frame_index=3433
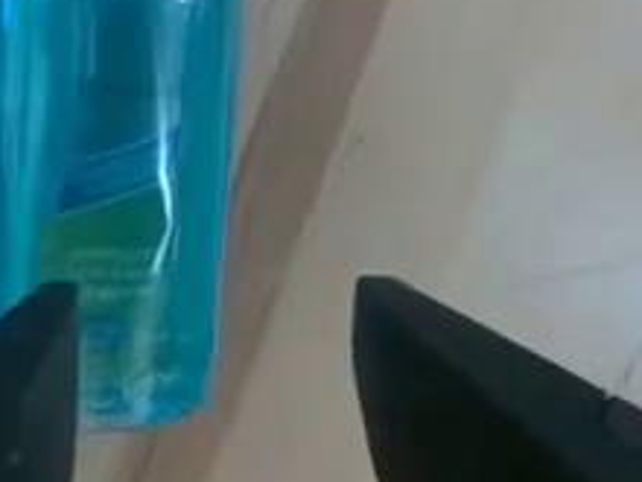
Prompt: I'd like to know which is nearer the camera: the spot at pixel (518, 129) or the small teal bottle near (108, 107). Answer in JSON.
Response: {"value": "small teal bottle near (108, 107)"}

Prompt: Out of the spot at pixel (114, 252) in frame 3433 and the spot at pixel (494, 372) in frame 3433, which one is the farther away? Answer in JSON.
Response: {"value": "spot at pixel (114, 252) in frame 3433"}

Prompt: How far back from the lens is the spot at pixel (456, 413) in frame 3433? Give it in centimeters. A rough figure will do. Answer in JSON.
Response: {"value_cm": 8}

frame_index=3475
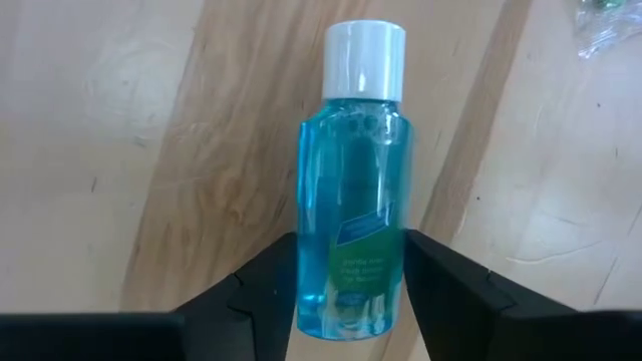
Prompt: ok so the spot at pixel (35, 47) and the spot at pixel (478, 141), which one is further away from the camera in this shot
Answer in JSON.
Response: {"value": "spot at pixel (478, 141)"}

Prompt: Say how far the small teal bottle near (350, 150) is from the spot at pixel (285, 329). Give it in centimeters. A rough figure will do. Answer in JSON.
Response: {"value_cm": 5}

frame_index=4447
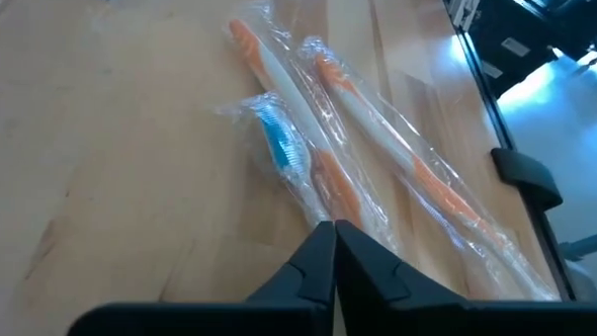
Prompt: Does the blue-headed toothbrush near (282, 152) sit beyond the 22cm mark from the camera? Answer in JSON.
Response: {"value": false}

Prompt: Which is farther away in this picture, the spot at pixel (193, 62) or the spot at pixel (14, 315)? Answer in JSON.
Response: {"value": "spot at pixel (193, 62)"}

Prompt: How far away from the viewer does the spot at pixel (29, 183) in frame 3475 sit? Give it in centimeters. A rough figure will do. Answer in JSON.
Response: {"value_cm": 8}

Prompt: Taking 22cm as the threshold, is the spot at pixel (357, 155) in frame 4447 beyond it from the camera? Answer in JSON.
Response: {"value": false}

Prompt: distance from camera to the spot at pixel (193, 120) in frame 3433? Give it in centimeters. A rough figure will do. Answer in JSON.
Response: {"value_cm": 12}

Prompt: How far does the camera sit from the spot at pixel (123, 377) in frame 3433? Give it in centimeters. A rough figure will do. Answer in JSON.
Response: {"value_cm": 13}

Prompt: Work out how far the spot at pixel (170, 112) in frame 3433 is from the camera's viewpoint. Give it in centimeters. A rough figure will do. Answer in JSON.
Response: {"value_cm": 12}

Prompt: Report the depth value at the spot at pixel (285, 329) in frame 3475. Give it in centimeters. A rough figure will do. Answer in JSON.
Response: {"value_cm": 8}

